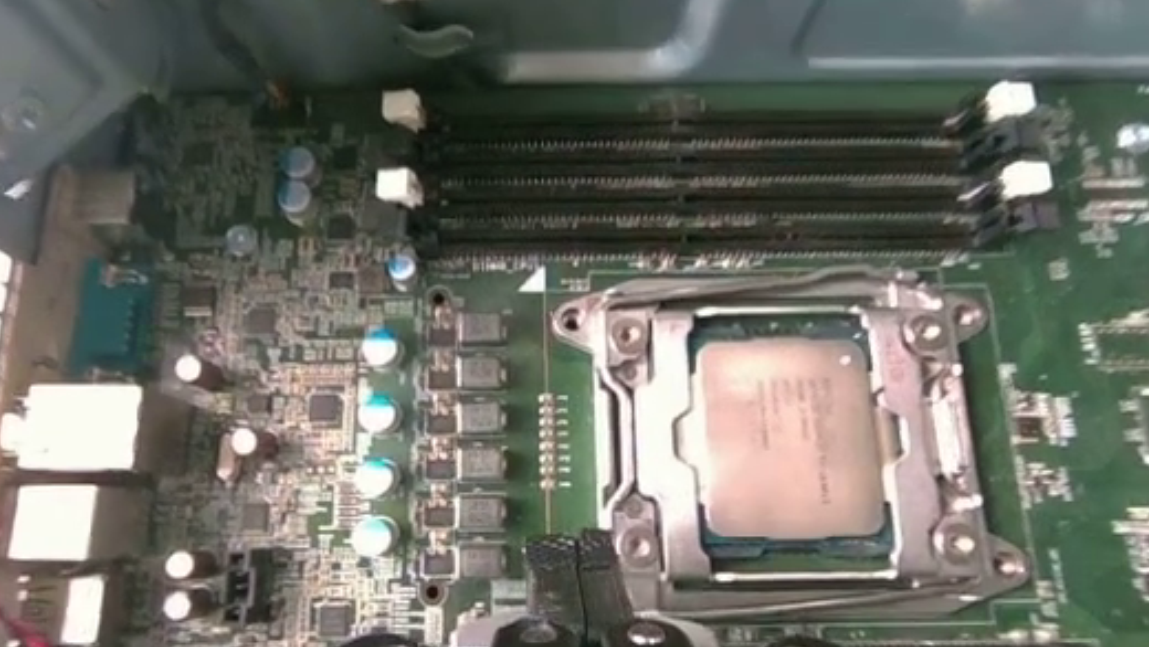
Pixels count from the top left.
the chip located at (787,471) breadth - 38 millimeters
distance from camera to the chip located at (787,471) - 191 millimeters
